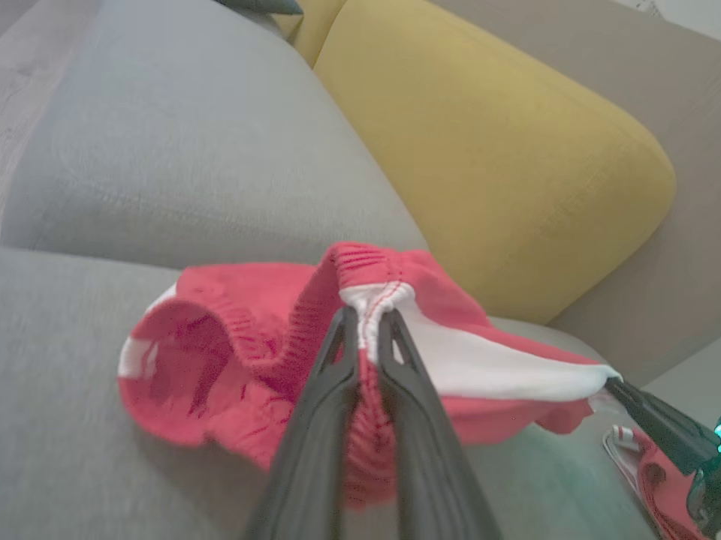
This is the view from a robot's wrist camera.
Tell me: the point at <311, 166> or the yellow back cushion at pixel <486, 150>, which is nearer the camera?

the point at <311, 166>

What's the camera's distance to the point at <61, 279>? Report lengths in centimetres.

23 centimetres

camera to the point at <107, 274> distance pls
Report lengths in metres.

0.26 metres

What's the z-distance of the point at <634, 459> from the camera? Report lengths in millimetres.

354 millimetres

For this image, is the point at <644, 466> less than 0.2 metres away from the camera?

no

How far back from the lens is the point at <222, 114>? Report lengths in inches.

21 inches

